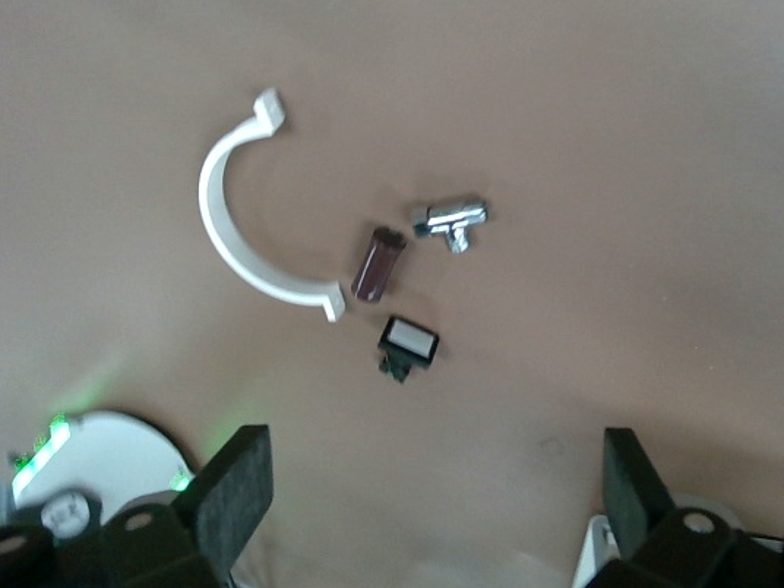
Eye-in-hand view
1. How far ahead of the fingertips, along the approach axis, is the small metal fitting located at column 449, row 220, in millimetres?
About 283 mm.
2. Work out how far left or right the white curved clip is from the claw. (in millimetres)
133 mm to the left.
3. Compute the up-down displacement of the small metal fitting located at column 449, row 220 from the gripper's pointing axis in the gripper frame. (in millimetres)
57 mm up.
